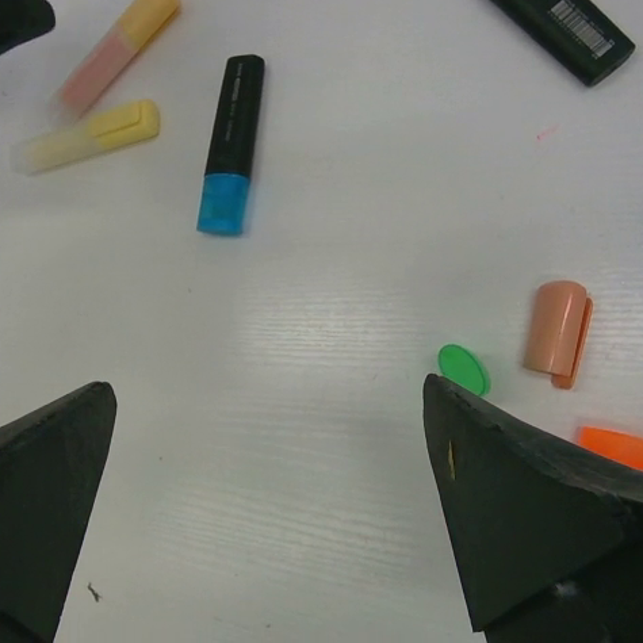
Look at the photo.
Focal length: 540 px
[request] How far is the orange cap at (x=627, y=450) from where the picture was taken, in centimeters? Roughly is fine. Don't use digits.
[reply] twenty-one centimetres
[request] The yellow marker at (x=127, y=125): how wide, in centimeters? Roughly is fine. Don't use digits.
[reply] two centimetres
[request] I'd like to know the distance between the orange cap at (x=627, y=450) and the yellow marker at (x=127, y=125). [centimeters] Roughly is fine. Don't use digits.
[reply] thirty-one centimetres
[request] The blue cap at (x=224, y=192) less wide than 1.2 centimetres?
[reply] no
